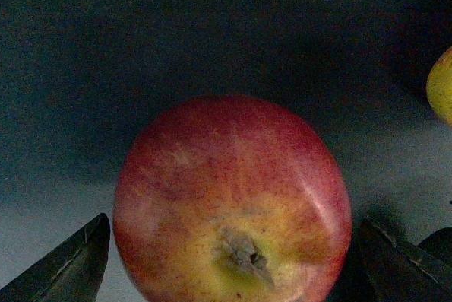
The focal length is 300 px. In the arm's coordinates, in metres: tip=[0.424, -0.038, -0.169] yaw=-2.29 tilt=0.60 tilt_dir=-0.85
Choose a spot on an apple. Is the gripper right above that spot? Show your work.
Apple: pixel (231, 217)
Where the gripper would land: (232, 226)
Offset right in the picture ≈ -0.006 m
Offset up in the picture ≈ 0.007 m
Picture right, in the arm's axes = (cos(yaw), sin(yaw)) = (cos(-2.29), sin(-2.29)) = (-0.659, -0.752)
Picture up, in the arm's axes = (-sin(yaw), cos(yaw)) = (0.752, -0.659)
Move = offset right × picture right + offset up × picture up = -0.006 × (-0.659, -0.752) + 0.007 × (0.752, -0.659) = (0.009, 0.000) m
Goal = tip + move = (0.424, -0.038) + (0.009, 0.000) = (0.433, -0.038) m
Distance to move = √(0.009² + 0.000²) = 0.009 m
Lined up (within 0.02 m)? 0.009 < 0.02, so yes
